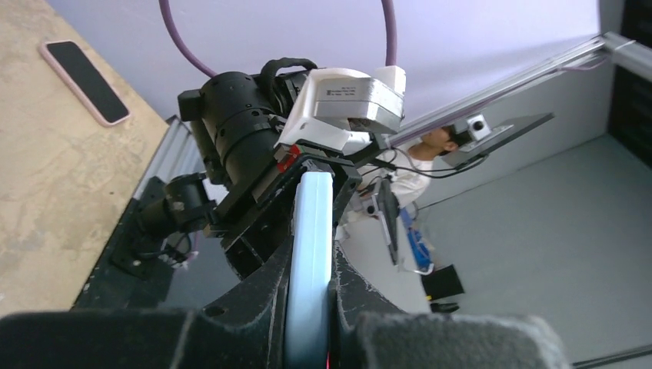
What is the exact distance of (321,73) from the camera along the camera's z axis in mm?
194

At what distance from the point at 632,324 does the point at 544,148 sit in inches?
58.46

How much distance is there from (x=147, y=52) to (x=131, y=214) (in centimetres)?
33.8

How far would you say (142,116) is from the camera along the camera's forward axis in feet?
2.22

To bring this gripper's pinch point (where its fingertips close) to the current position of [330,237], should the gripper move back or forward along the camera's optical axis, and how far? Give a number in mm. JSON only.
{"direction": "back", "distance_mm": 44}

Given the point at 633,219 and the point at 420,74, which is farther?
the point at 633,219

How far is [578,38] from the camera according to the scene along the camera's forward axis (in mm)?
718

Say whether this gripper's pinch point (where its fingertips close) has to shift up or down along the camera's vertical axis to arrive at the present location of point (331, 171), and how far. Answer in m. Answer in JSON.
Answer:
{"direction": "up", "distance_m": 0.034}

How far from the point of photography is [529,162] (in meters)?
3.06

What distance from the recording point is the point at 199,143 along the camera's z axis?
0.33 metres

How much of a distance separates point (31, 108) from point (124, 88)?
0.20 metres

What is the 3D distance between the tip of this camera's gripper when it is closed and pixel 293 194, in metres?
0.07

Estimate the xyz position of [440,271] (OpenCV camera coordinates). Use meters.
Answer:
(0.880, 0.675, 2.639)

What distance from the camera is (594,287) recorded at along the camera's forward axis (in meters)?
2.35

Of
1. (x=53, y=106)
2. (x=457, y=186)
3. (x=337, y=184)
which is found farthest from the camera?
(x=457, y=186)

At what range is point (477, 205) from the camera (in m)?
3.12

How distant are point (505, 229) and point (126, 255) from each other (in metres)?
3.01

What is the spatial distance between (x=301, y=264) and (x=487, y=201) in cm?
335.3

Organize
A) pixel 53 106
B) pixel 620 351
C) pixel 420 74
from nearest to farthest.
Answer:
pixel 53 106 < pixel 420 74 < pixel 620 351

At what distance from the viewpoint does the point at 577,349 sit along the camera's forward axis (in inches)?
86.79

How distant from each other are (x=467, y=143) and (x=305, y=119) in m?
0.76

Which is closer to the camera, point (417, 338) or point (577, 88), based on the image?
point (417, 338)

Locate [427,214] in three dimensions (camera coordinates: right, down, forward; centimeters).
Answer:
(97.1, 26.8, 331.5)

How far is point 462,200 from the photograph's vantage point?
3230 mm

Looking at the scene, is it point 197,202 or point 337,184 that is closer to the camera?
point 337,184

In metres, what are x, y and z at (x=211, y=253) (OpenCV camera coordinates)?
(-0.253, 0.140, 0.698)

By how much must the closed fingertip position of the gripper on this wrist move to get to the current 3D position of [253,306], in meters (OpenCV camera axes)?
(-0.009, 0.002, -0.074)
